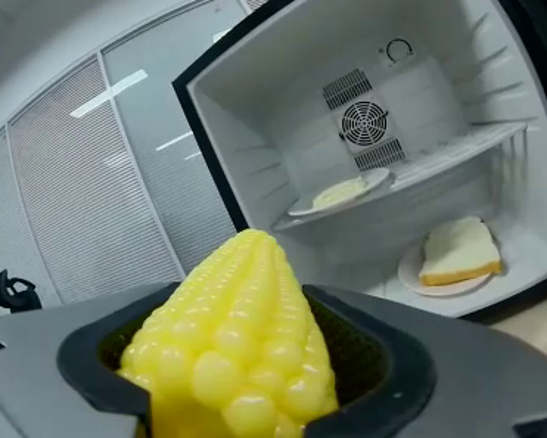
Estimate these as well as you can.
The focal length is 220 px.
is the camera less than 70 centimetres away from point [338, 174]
yes
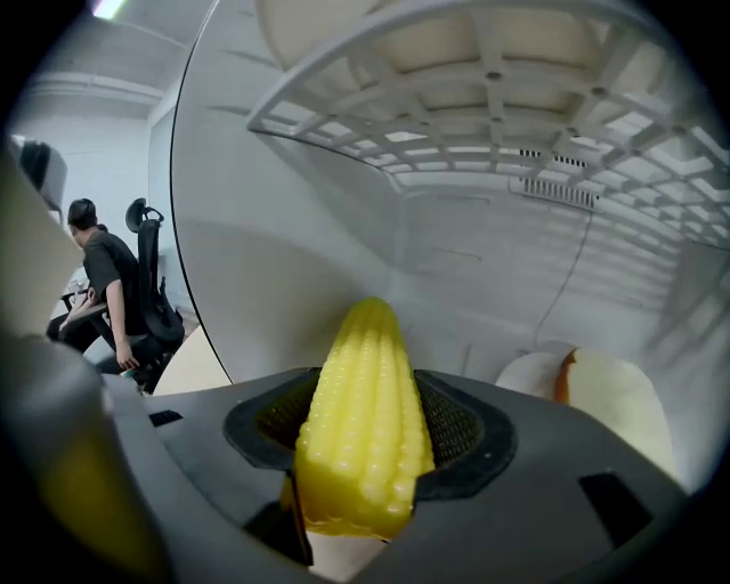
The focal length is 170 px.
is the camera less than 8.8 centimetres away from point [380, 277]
no
